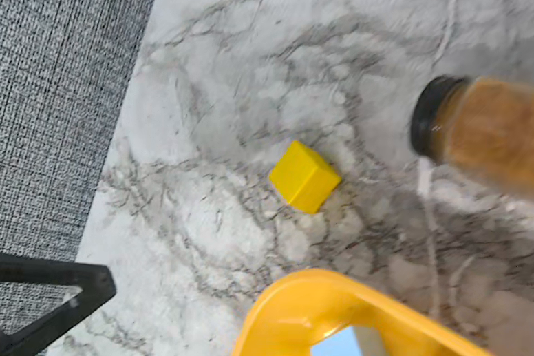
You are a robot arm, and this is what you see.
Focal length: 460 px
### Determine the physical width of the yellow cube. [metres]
0.039

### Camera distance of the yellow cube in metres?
0.301

